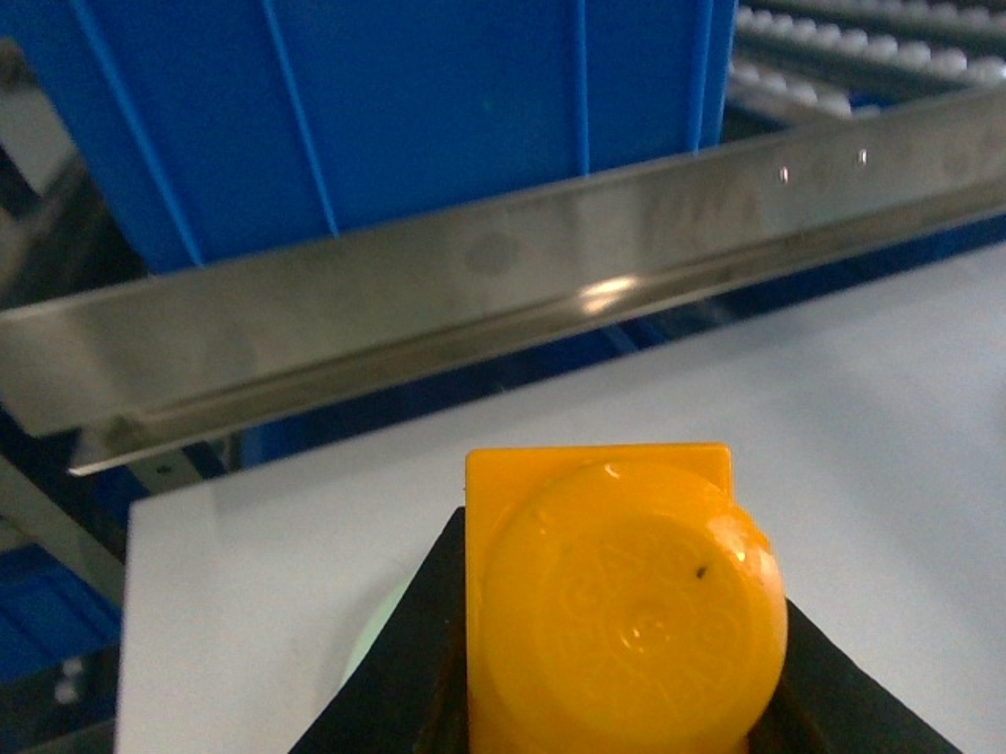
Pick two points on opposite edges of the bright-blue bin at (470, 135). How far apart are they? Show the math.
True size ≈ 31.3 cm
Edges: (73, 135), (717, 135)
Size in pixels = 717 − 73 = 644 px
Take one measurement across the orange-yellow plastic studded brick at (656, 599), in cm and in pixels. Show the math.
True size ≈ 3.3 cm
Edges: (467, 599), (783, 599)
Size in pixels = 783 − 467 = 316 px
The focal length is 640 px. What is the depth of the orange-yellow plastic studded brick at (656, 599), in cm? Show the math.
Depth = focal length × true size ÷ size in pixels = 640 × 3.3 ÷ 316 = 6.7 cm
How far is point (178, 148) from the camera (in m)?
0.278
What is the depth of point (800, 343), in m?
0.477
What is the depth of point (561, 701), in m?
0.061
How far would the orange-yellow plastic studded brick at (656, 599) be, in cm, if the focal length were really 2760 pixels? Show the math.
Depth = focal length × true size ÷ size in pixels = 2760 × 3.3 ÷ 316 = 28.8 cm
